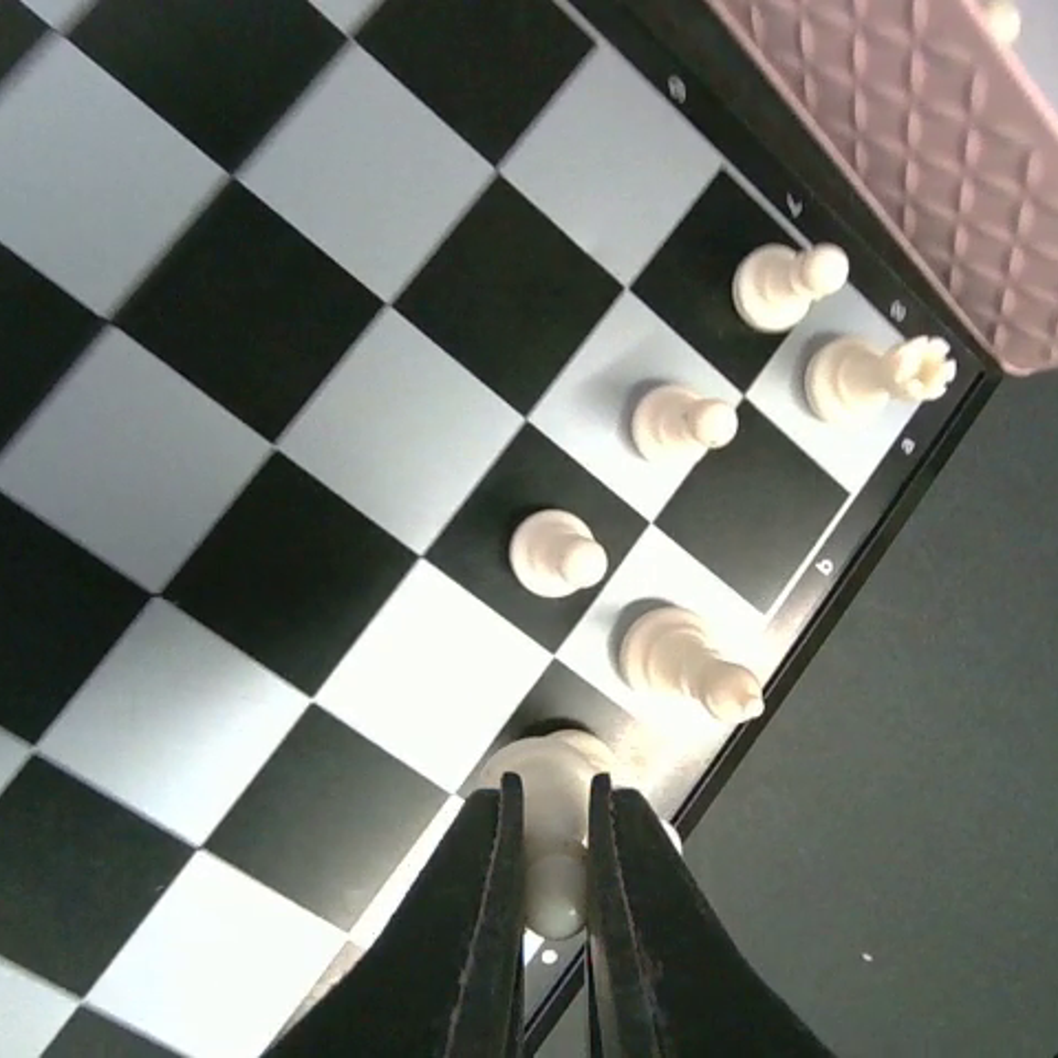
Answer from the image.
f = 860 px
the pink tray at (x=931, y=115) to the board at (x=245, y=309) dist (centimeters): 13.0
breadth of the white pawn at (x=779, y=281) (centimeters): 1.5
depth reading for the white pawn at (x=779, y=281) (centimeters): 16.0
